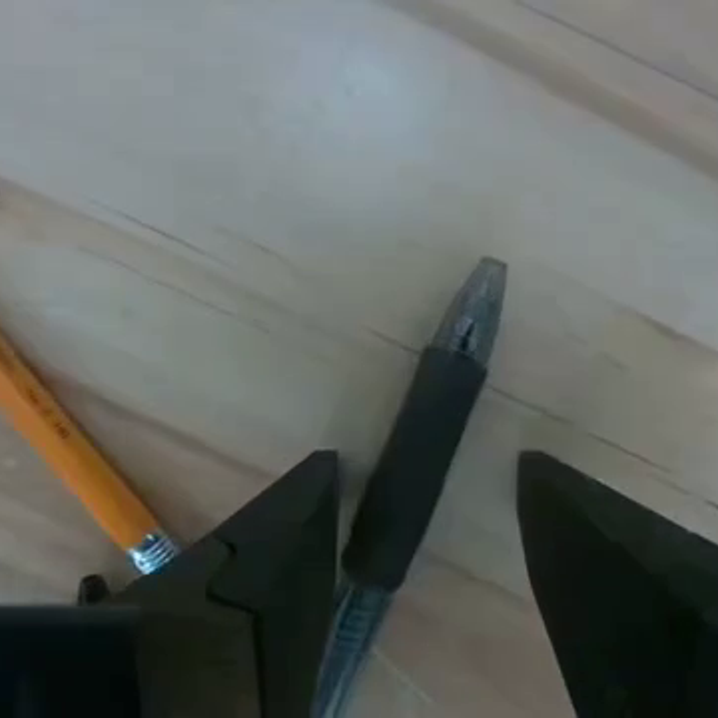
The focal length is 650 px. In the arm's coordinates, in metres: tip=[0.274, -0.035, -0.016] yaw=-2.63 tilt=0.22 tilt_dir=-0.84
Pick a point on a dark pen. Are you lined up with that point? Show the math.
Dark pen: at (413, 449)
Where the gripper would land: (430, 473)
Offset right in the picture ≈ -0.003 m
Offset up in the picture ≈ 0.006 m
Picture right, in the arm's axes = (cos(yaw), sin(yaw)) = (cos(-2.63), sin(-2.63)) = (-0.872, -0.490)
Picture up, in the arm's axes = (-sin(yaw), cos(yaw)) = (0.490, -0.872)
Move = offset right × picture right + offset up × picture up = -0.003 × (-0.872, -0.490) + 0.006 × (0.490, -0.872) = (0.006, -0.004) m
New position = tip + move = (0.274, -0.035) + (0.006, -0.004) = (0.280, -0.039) m
Distance to move = √(0.006² + (-0.004)²) = 0.007 m
Lined up (within 0.02 m)? 0.007 < 0.02, so yes
